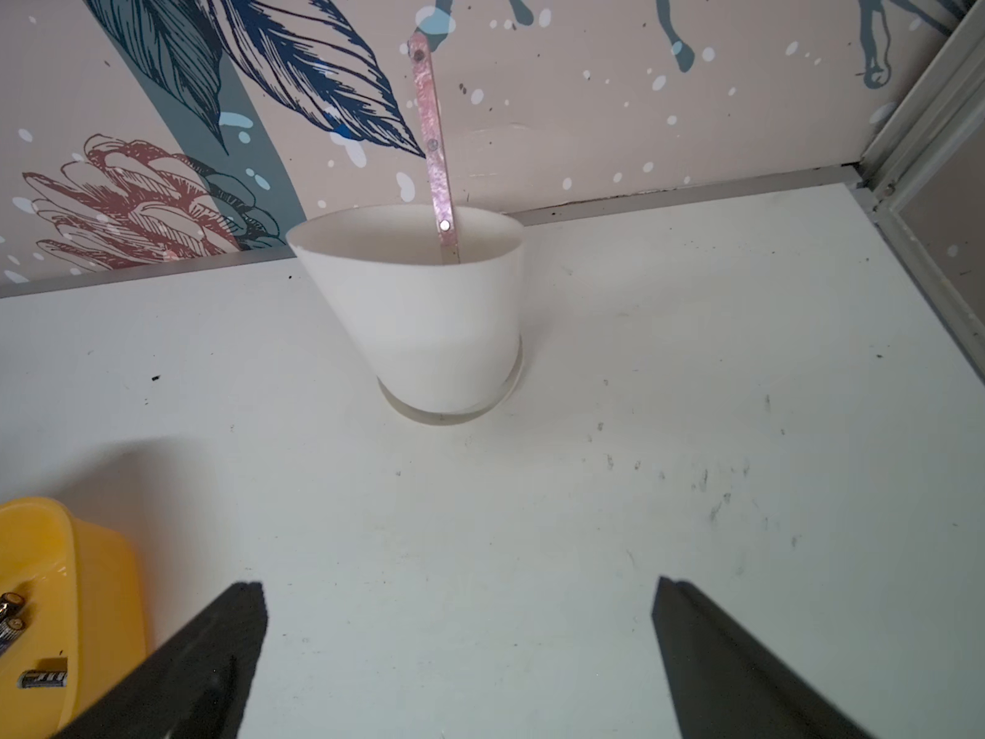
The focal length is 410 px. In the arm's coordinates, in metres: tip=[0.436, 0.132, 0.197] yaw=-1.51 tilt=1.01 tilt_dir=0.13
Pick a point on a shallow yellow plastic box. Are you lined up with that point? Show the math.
Shallow yellow plastic box: at (26, 550)
Going straight down, the gripper lands at: (490, 623)
Error right in the image ≈ -0.316 m
Error up in the image ≈ 0.039 m
Image right, in the arm's axes = (cos(yaw), sin(yaw)) = (cos(-1.51), sin(-1.51)) = (0.061, -0.998)
Image up, in the arm's axes = (-sin(yaw), cos(yaw)) = (0.998, 0.061)
Move = error right × image right + error up × image up = -0.316 × (0.061, -0.998) + 0.039 × (0.998, 0.061) = (0.020, 0.318) m
New position = tip + move = (0.436, 0.132) + (0.020, 0.318) = (0.456, 0.450) m
Distance to move = √(0.020² + 0.318²) = 0.319 m
Lined up (within 0.02 m)? 0.319 ≥ 0.02, so no
